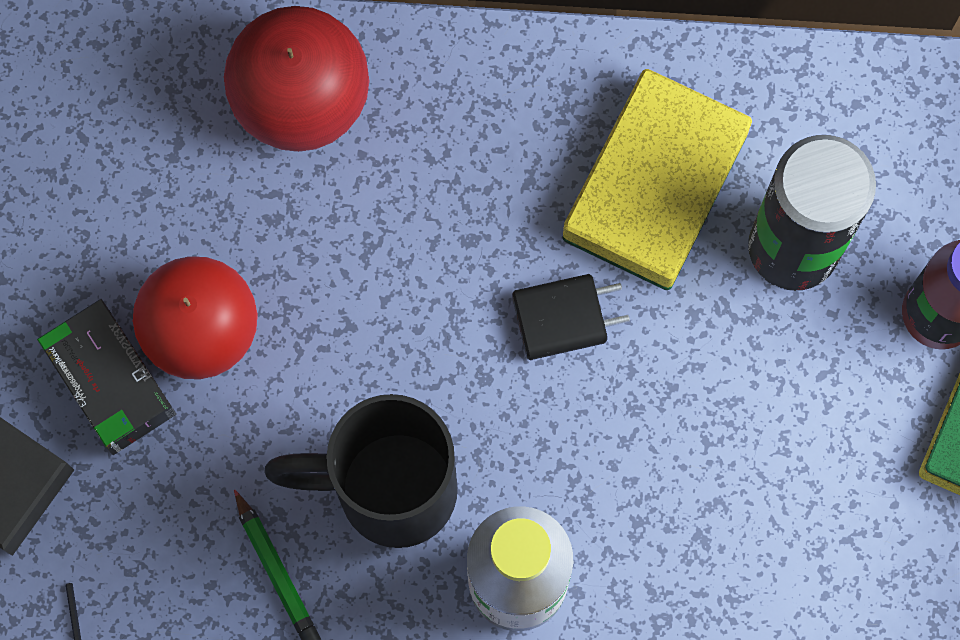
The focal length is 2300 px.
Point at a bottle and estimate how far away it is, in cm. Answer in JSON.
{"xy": [519, 568], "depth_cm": 114.3}
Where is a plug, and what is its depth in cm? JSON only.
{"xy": [562, 316], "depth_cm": 130.2}
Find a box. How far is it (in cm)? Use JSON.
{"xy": [106, 377], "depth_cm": 128.4}
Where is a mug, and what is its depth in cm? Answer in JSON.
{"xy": [382, 470], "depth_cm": 129.3}
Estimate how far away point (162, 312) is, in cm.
125.5
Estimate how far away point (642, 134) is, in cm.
131.0
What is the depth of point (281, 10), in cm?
129.4
